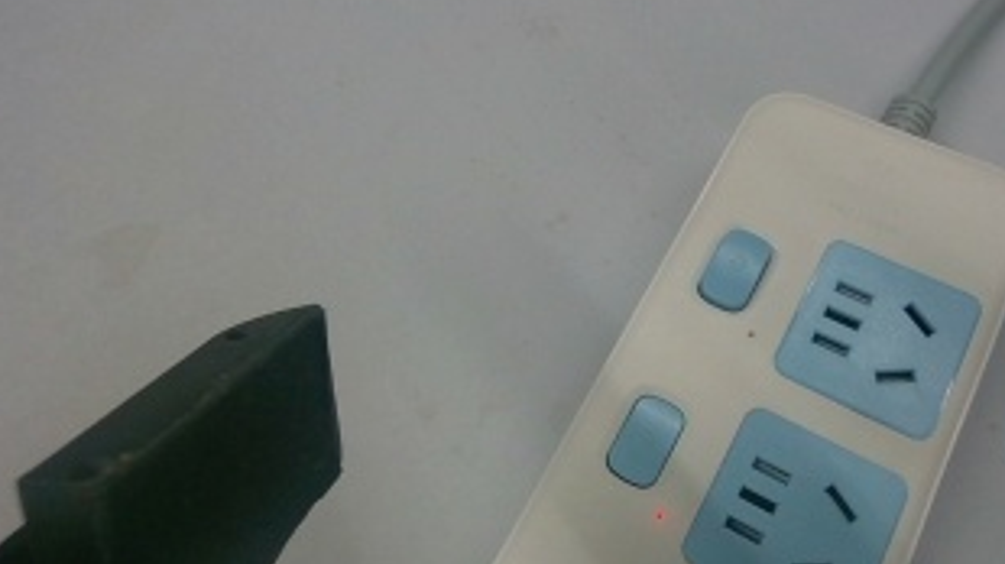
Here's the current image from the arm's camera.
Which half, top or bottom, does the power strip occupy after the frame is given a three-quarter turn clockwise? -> top
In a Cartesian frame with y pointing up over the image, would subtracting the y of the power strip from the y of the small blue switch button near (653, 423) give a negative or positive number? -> positive
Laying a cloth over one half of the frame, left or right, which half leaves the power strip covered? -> right
